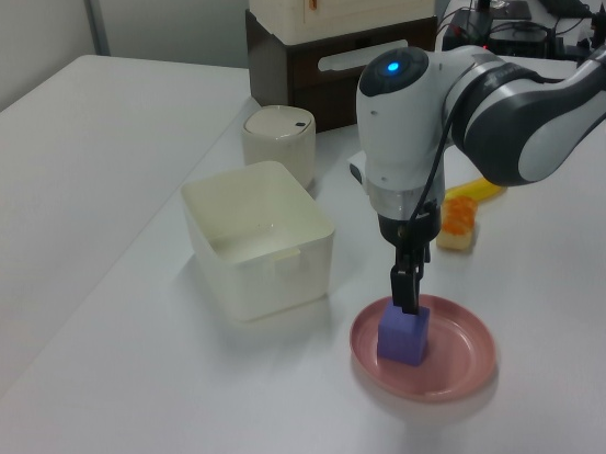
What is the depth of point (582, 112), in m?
0.63
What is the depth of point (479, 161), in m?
0.66
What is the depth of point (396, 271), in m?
0.80
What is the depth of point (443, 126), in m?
0.71
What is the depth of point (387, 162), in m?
0.71
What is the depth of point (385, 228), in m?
0.80
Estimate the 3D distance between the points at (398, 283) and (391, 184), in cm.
14.0
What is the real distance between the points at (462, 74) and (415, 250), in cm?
22.5
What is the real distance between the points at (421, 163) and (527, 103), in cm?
12.4
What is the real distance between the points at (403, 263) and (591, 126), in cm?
25.7
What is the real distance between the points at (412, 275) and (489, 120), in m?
0.22
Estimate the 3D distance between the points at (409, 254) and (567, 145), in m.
0.23
